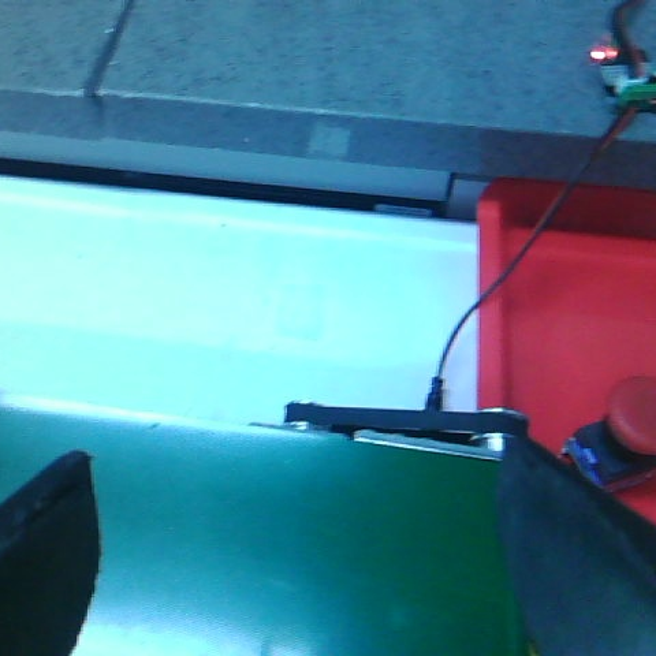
Operator: If you stood in front of the camera, facing it, which way, right or left, would you turn your head to look straight at the red-capped button at (652, 417)?
Robot: Left
Operator: If the gripper moved sideways into the red-capped button at (652, 417), which side of the gripper, left or right, would lead into the contact, as the camera sees it?
Robot: Right
